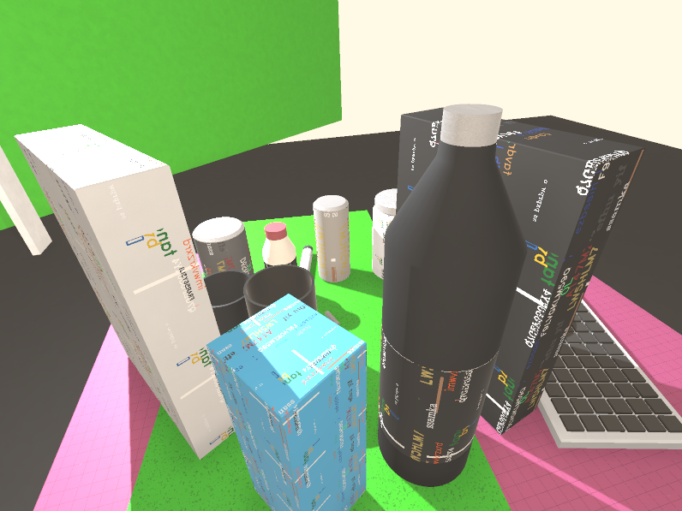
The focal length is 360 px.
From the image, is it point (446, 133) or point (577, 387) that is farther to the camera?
point (577, 387)

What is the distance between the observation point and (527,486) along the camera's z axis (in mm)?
319

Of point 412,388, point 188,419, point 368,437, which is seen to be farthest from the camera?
point 368,437

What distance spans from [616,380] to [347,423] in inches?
13.10

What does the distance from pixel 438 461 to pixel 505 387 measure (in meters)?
0.09

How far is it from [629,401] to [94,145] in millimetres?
550

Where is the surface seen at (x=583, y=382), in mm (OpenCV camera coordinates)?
(267, 140, 392)

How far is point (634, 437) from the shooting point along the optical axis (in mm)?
339

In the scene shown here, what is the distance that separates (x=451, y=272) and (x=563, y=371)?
30.5 centimetres

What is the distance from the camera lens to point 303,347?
8.57 inches

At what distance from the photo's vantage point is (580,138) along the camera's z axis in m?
0.25

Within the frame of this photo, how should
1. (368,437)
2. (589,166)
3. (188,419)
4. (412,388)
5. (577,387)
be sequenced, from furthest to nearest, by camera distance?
(577,387), (368,437), (188,419), (412,388), (589,166)

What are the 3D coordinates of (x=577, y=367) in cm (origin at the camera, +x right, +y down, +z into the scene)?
(27.1, 12.8, 40.7)

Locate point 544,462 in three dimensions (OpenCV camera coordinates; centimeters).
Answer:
(19.2, 19.6, 33.6)

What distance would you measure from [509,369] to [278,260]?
0.31 meters

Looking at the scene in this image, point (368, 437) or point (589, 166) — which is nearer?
point (589, 166)

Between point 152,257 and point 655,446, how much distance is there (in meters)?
0.47

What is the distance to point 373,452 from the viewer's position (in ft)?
1.14

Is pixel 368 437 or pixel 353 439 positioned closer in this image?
pixel 353 439

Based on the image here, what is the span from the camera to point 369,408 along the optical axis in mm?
387

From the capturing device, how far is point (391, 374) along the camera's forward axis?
270mm

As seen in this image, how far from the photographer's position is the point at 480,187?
0.19 meters

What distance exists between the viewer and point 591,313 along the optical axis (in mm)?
483
